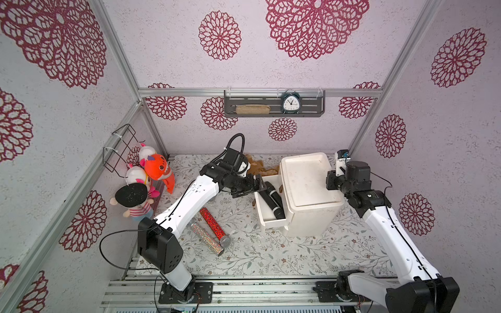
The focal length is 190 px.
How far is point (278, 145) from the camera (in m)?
1.243
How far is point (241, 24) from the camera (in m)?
0.751
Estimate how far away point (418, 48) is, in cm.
77.8
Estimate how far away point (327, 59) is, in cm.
84.9
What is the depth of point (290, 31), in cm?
77.3
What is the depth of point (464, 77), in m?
0.614
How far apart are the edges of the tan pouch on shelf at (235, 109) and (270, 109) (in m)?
0.166
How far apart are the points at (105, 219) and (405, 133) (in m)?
1.300
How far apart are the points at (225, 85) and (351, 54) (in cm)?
57.1
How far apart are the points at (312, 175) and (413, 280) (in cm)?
47.6
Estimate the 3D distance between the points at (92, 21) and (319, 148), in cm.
122.0
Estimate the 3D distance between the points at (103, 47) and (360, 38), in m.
1.019
